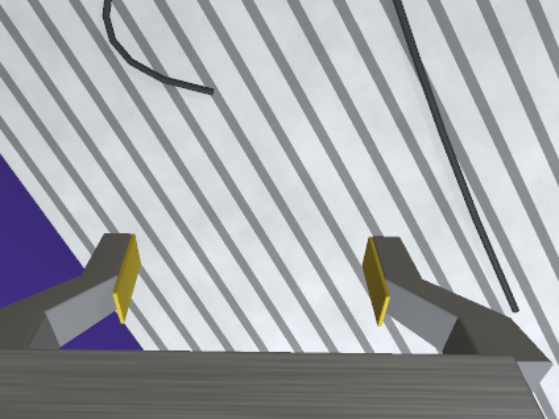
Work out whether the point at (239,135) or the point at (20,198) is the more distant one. The farther one is the point at (20,198).
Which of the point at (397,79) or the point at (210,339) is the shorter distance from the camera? The point at (397,79), it seems.
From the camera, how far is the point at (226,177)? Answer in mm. 325 mm.
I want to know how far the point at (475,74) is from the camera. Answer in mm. About 301 mm from the camera.
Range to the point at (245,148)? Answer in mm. It's 319 mm away.
